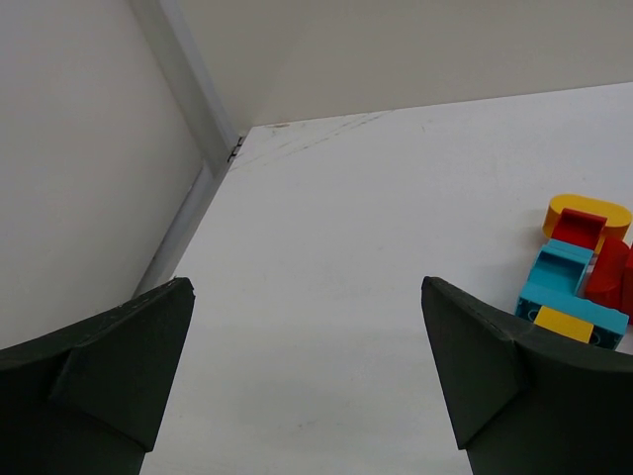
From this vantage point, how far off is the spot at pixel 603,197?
Approximately 0.394 m.

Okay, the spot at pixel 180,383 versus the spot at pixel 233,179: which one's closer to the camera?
That would be the spot at pixel 180,383.

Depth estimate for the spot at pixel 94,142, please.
It's about 0.483 m away.

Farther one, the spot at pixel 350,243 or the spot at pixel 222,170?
Looks like the spot at pixel 222,170.

